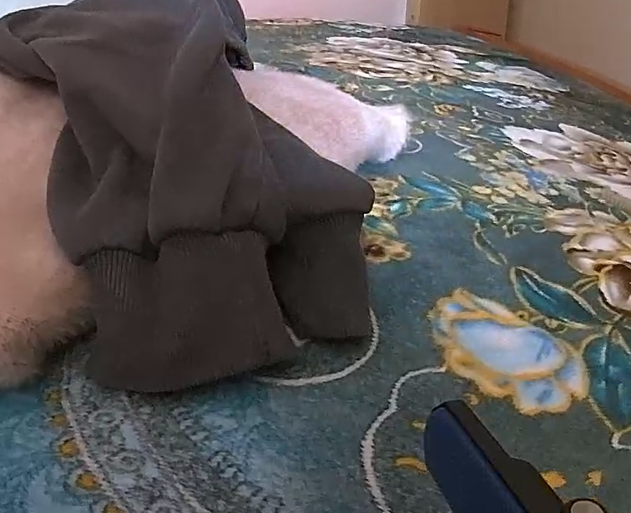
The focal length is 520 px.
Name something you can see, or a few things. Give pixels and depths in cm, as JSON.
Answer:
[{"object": "grey sweatshirt", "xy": [192, 185], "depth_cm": 19.2}]

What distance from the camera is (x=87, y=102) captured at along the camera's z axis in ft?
0.706

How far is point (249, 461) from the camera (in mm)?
166

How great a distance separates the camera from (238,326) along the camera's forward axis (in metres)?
0.189

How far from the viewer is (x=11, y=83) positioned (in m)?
0.277

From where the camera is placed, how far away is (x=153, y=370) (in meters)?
0.181

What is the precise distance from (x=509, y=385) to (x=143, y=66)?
228 millimetres

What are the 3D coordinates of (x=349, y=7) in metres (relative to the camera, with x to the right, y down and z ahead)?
(0.147, -0.834, 1.596)

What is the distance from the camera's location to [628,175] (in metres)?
0.465

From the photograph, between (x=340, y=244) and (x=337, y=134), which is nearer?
(x=340, y=244)

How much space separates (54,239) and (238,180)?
0.083 m

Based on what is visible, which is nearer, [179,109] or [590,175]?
[179,109]

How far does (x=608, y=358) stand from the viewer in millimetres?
224

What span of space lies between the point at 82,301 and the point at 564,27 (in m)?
2.735

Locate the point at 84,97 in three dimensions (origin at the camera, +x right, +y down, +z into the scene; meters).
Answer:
(-0.107, -0.077, 0.216)

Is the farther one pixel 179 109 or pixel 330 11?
pixel 330 11

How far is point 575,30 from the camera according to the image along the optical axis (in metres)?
2.151

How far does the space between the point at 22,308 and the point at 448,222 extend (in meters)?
0.258
